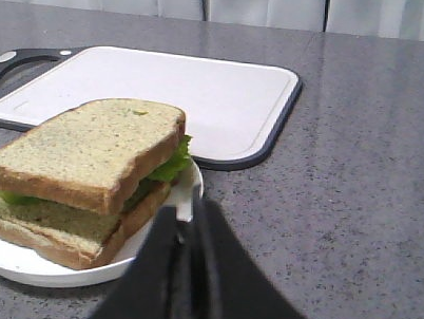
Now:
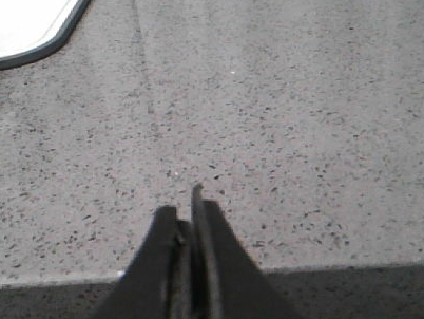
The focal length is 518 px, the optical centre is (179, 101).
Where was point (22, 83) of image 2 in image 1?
[231, 192]
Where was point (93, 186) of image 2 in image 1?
out of view
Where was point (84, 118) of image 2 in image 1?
[283, 250]
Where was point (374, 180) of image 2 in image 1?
out of view
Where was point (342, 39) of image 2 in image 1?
out of view
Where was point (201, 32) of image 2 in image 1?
[397, 180]
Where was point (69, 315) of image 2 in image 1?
out of view
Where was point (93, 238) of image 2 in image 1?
out of view
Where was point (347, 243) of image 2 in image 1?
out of view
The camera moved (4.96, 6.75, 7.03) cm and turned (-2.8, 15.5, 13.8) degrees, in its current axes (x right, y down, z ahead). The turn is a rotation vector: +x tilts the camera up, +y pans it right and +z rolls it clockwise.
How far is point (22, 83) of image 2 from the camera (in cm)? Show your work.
In image 1: (231, 192)
Lens distortion: small
Without the rotation = (231, 192) rotated by (2.8, -15.5, -13.8) degrees = (109, 168)
Shift in x = 109 - 22 = 87 px
Pixels from centre = 109 - 179 = -70 px
Depth = (focal length · move right - pixels from centre · move ahead) / shift = (518 · 4.96 - (-70) · 7.03) / 87 = (2569.28 - (-492.1)) / 87 = 3061.38 / 87 = 35.2 cm
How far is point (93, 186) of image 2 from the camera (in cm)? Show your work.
In image 1: out of view, so can't triangulate
Depth ≈ 25.1 cm
